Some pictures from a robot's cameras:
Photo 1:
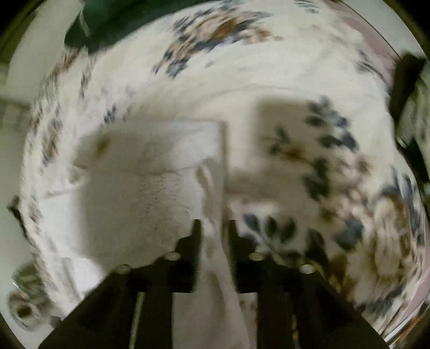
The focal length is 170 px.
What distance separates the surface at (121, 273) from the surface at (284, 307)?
2.8 in
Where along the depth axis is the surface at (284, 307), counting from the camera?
It's about 1.7 in away.
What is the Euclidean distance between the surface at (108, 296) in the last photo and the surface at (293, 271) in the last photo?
Close to 3.3 in.
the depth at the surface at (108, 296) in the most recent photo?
1.9 in from the camera.
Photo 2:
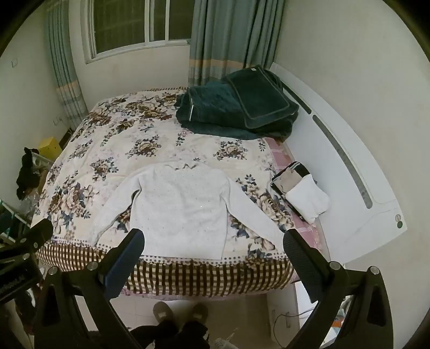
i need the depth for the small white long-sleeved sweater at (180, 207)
Estimated at 30.1 in.
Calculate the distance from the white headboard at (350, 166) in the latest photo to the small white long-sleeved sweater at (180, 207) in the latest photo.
roughly 35.1 in
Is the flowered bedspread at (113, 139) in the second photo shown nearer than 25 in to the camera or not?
Nope.
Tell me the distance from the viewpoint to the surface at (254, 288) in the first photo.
Estimated at 2.7 in.
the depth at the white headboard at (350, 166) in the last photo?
The depth is 25.0 in.
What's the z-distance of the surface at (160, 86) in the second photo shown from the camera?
The depth is 66.1 in.
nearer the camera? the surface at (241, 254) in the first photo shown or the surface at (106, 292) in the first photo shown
Should be the surface at (106, 292) in the first photo shown.
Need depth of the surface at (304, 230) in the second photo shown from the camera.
Estimated at 29.8 in.
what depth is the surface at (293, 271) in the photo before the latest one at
Roughly 2.4 in.
